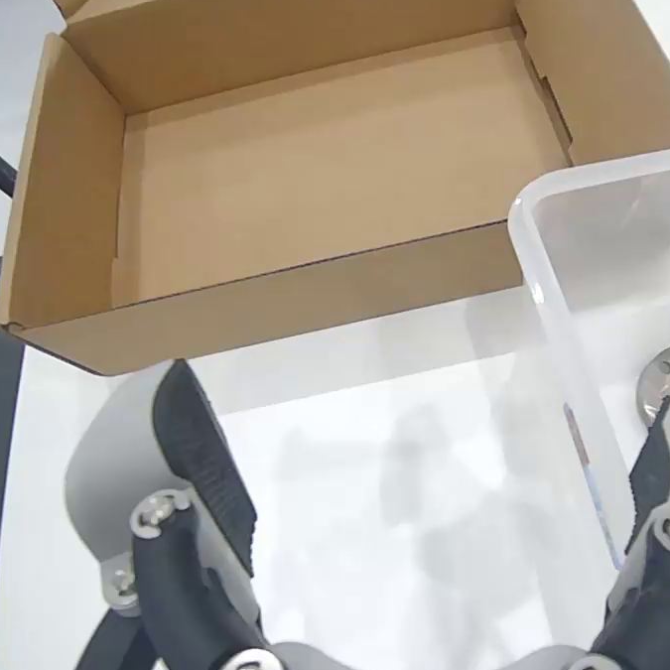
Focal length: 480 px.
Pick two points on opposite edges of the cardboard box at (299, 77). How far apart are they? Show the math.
Real span ≈ 32.0 cm
Opposite edges: (26, 138), (633, 4)
Apparent span = sqrt((633 - 26)^2 + (138 - 4)^2) = 622 px
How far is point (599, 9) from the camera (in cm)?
23.9
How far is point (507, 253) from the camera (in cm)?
22.0
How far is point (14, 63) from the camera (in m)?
1.327
